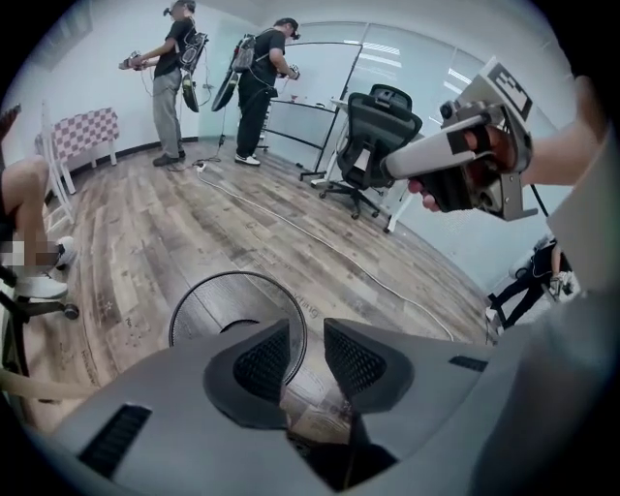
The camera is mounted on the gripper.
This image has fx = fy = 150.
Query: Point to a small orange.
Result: The camera can't see the small orange from here.
